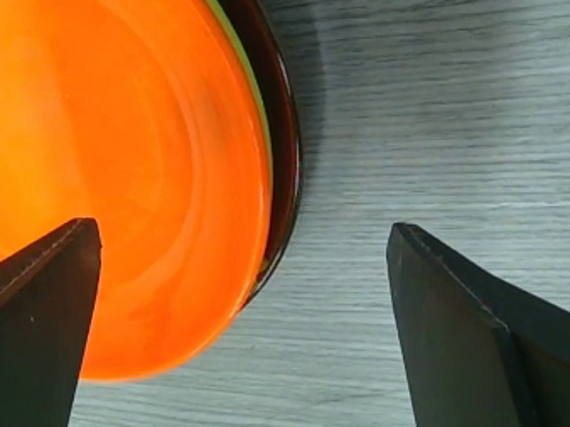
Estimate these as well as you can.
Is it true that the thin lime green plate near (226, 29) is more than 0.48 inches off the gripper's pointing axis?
yep
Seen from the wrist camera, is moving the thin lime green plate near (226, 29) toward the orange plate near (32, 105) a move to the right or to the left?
left
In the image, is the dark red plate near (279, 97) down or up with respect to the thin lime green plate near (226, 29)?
down
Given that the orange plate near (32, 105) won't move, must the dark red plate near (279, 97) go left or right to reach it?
left
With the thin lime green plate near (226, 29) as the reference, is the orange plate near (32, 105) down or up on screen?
down
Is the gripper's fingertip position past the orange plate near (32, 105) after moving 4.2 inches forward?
yep
